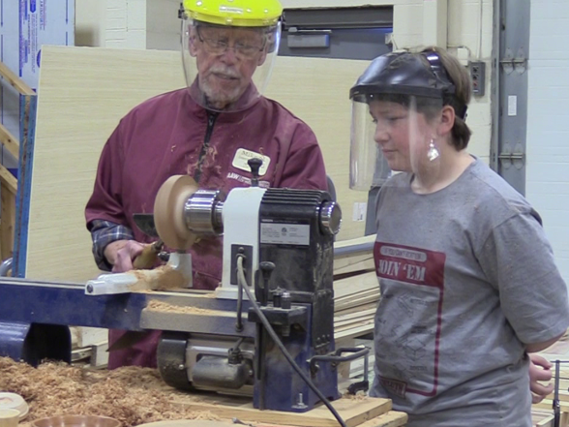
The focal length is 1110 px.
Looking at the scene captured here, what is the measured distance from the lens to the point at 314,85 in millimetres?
4961

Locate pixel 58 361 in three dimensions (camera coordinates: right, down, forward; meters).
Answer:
(-0.48, 0.31, 2.32)

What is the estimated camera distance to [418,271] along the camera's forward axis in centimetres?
220

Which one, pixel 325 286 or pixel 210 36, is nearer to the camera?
pixel 325 286

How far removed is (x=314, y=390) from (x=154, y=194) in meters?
0.86

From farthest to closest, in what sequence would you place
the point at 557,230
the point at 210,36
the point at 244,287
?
the point at 557,230
the point at 210,36
the point at 244,287

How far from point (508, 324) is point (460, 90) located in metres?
0.47

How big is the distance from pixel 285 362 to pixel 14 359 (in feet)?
2.01

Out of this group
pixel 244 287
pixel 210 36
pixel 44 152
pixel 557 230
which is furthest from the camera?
pixel 557 230

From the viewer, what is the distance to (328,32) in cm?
692

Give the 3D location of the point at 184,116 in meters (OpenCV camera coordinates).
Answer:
(-0.24, -0.23, 2.64)

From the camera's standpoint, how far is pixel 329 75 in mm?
5008

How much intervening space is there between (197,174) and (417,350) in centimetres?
70

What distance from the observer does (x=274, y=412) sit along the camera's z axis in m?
1.95

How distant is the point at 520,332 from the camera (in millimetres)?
2155

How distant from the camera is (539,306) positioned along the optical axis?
211cm

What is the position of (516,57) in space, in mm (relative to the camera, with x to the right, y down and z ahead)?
(1293, -870, 6286)

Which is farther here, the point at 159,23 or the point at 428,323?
the point at 159,23

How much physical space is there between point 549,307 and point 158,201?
77 centimetres

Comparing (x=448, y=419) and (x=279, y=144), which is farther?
(x=279, y=144)

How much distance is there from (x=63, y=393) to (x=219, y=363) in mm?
295

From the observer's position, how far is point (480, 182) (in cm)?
218

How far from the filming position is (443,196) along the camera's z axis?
220cm
